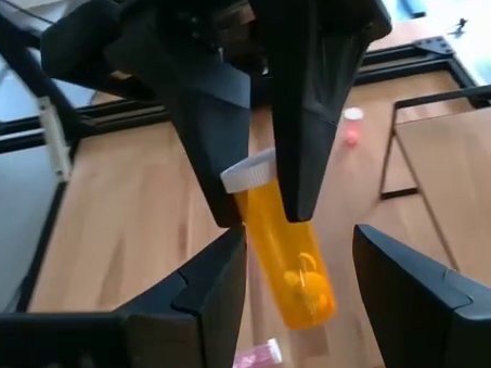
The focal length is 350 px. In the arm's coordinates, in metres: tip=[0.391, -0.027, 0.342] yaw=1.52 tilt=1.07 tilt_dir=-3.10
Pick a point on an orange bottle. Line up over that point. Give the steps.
Orange bottle: at (297, 270)
Spot straight below the gripper: (311, 268)
Error right in the picture ≈ -0.005 m
Error up in the picture ≈ 0.000 m
Picture right, in the arm's axes = (cos(yaw), sin(yaw)) = (cos(1.52), sin(1.52)) = (0.051, 0.999)
Picture up, in the arm's axes = (-sin(yaw), cos(yaw)) = (-0.999, 0.051)
Move = error right × picture right + error up × picture up = -0.005 × (0.051, 0.999) + 0.000 × (-0.999, 0.051) = (0.000, -0.005) m
Goal = tip + move = (0.391, -0.027) + (0.000, -0.005) = (0.391, -0.032) m
Distance to move = √(0.000² + (-0.005)²) = 0.005 m
Lined up to begin with (within 0.02 m)? 0.005 < 0.02, so yes
